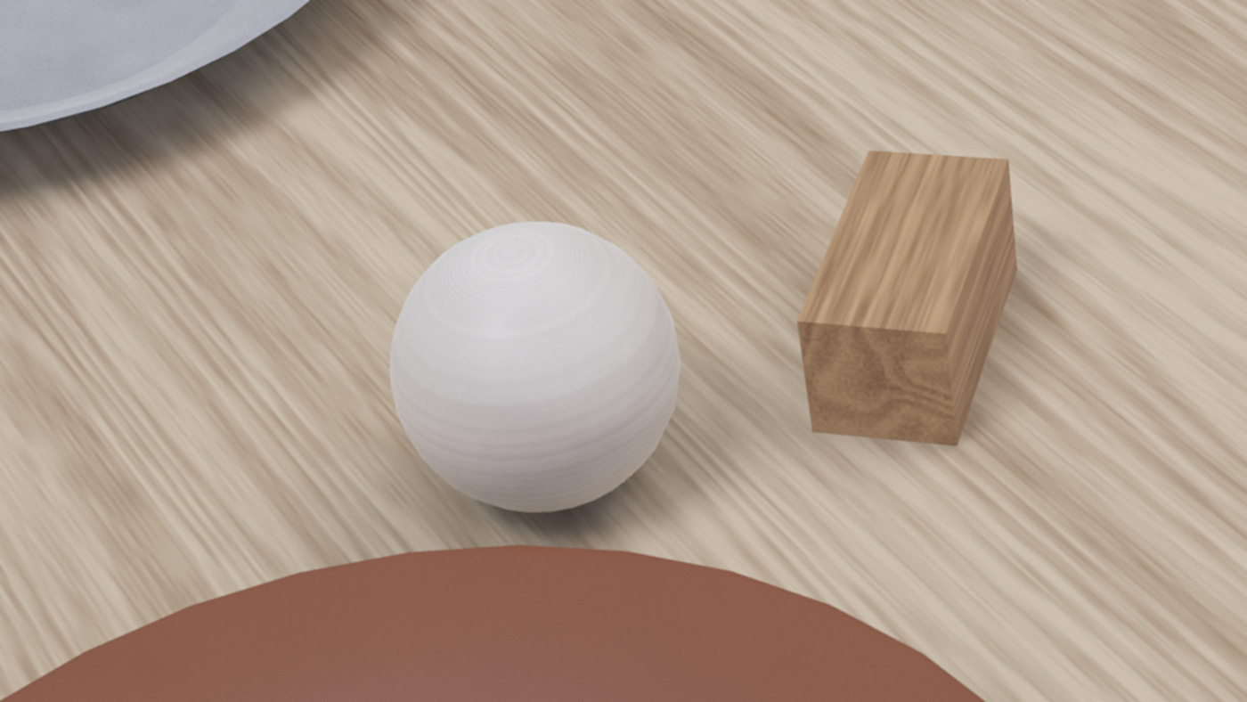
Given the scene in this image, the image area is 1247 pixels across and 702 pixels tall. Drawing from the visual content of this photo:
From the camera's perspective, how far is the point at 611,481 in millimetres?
550

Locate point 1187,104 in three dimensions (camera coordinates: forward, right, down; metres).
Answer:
(0.643, 0.125, -0.054)

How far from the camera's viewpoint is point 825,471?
56.6 centimetres

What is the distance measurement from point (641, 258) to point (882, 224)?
6.9cm

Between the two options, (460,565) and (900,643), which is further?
(460,565)

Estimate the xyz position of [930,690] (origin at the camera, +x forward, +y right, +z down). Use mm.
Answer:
(493, 52, 57)

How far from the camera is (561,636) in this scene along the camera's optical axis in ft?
1.710

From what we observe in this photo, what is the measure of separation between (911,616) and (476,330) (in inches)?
3.74

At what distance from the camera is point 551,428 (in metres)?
0.534

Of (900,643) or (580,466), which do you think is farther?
(580,466)

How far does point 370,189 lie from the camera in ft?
2.179

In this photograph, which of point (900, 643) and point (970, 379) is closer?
point (900, 643)

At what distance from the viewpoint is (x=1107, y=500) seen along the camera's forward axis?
1.798 feet

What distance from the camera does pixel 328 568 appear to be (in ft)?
1.767

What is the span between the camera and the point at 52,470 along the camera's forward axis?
0.601 m

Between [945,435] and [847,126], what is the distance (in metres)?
0.113

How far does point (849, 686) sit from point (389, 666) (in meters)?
0.084
